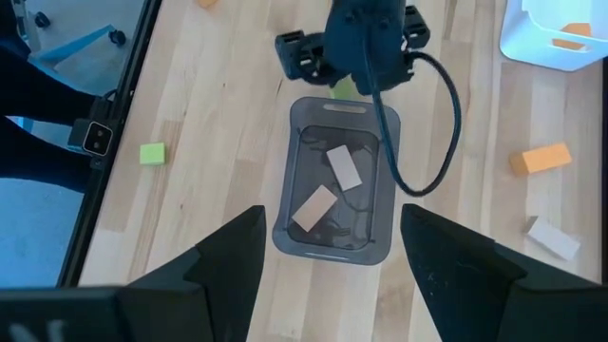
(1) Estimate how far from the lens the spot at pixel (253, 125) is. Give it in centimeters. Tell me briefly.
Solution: The z-distance from the camera to the spot at pixel (253, 125) is 47.7 centimeters.
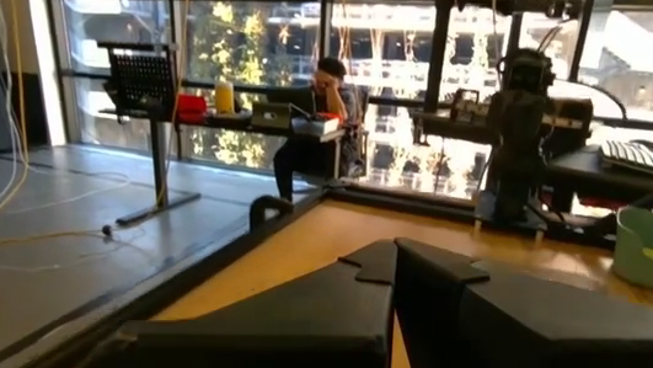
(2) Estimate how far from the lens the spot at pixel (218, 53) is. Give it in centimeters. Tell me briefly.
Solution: The z-distance from the camera to the spot at pixel (218, 53) is 379.7 centimeters.
